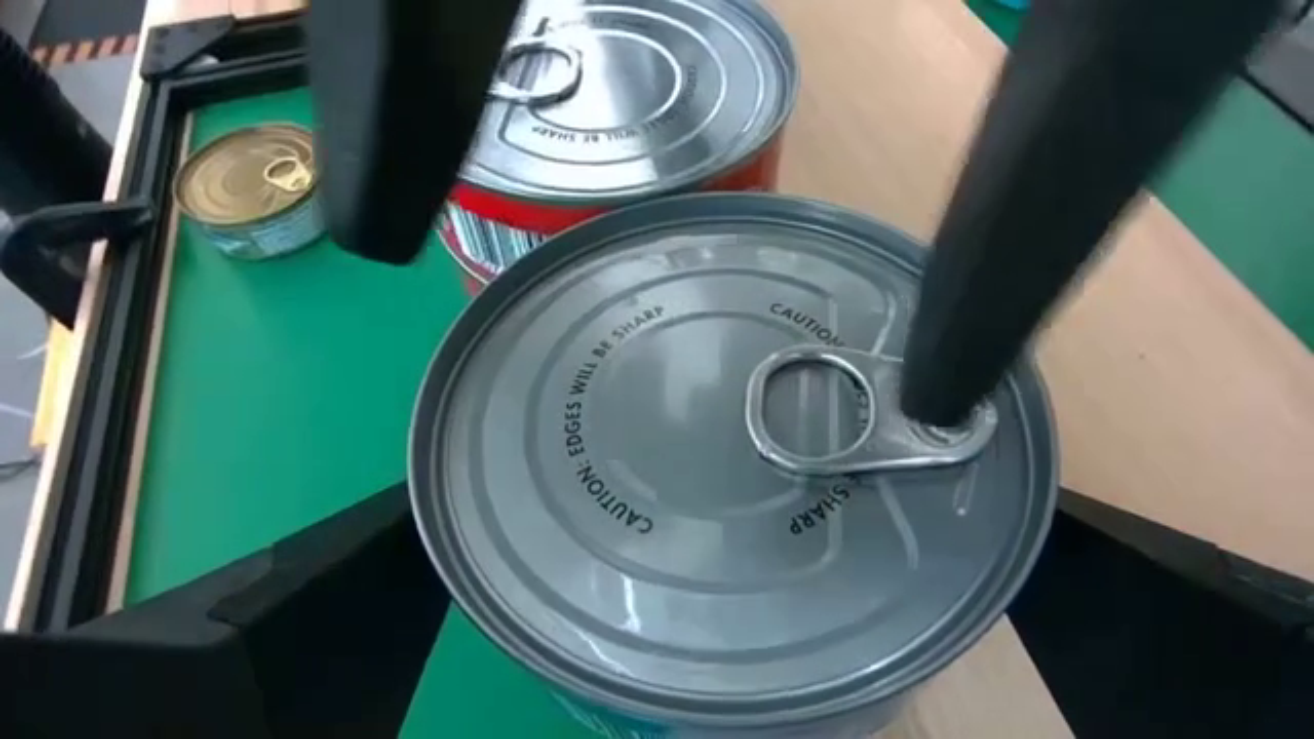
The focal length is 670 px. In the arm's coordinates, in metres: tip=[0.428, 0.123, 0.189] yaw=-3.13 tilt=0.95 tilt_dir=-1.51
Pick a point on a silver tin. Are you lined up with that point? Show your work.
Silver tin: at (697, 493)
Where the gripper would land if it went straight down: (723, 491)
Gap right in the image ≈ -0.004 m
Gap up in the image ≈ -0.013 m
Image right, in the arm's axes = (cos(yaw), sin(yaw)) = (cos(-3.13), sin(-3.13)) = (-1.000, -0.012)
Image up, in the arm's axes = (-sin(yaw), cos(yaw)) = (0.012, -1.000)
Move = gap right × image right + gap up × image up = -0.004 × (-1.000, -0.012) + (-0.013) × (0.012, -1.000) = (0.004, 0.013) m
Goal = tip + move = (0.428, 0.123) + (0.004, 0.013) = (0.432, 0.136) m
Length of the move = √(0.004² + 0.013²) = 0.014 m
Lined up (within 0.02 m)? 0.014 < 0.02, so yes
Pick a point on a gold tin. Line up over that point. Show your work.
Gold tin: at (249, 185)
Where the gripper would land if it went straight down: (723, 491)
Gap right in the image ≈ -0.265 m
Gap up in the image ≈ 0.264 m
Image right, in the arm's axes = (cos(yaw), sin(yaw)) = (cos(-3.13), sin(-3.13)) = (-1.000, -0.012)
Image up, in the arm's axes = (-sin(yaw), cos(yaw)) = (0.012, -1.000)
Move = gap right × image right + gap up × image up = -0.265 × (-1.000, -0.012) + 0.264 × (0.012, -1.000) = (0.268, -0.261) m
Goal = tip + move = (0.428, 0.123) + (0.268, -0.261) = (0.696, -0.138) m
Length of the move = √(0.268² + (-0.261)²) = 0.374 m
Lined up to begin with (within 0.02 m)? 0.374 ≥ 0.02, so no
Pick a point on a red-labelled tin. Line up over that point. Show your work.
Red-labelled tin: at (512, 222)
Where the gripper would land if it went straight down: (723, 491)
Gap right in the image ≈ -0.038 m
Gap up in the image ≈ 0.050 m
Image right, in the arm's axes = (cos(yaw), sin(yaw)) = (cos(-3.13), sin(-3.13)) = (-1.000, -0.012)
Image up, in the arm's axes = (-sin(yaw), cos(yaw)) = (0.012, -1.000)
Move = gap right × image right + gap up × image up = -0.038 × (-1.000, -0.012) + 0.050 × (0.012, -1.000) = (0.039, -0.050) m
Goal = tip + move = (0.428, 0.123) + (0.039, -0.050) = (0.467, 0.073) m
Length of the move = √(0.039² + (-0.050)²) = 0.063 m
Lined up to begin with (within 0.02 m)? 0.063 ≥ 0.02, so no
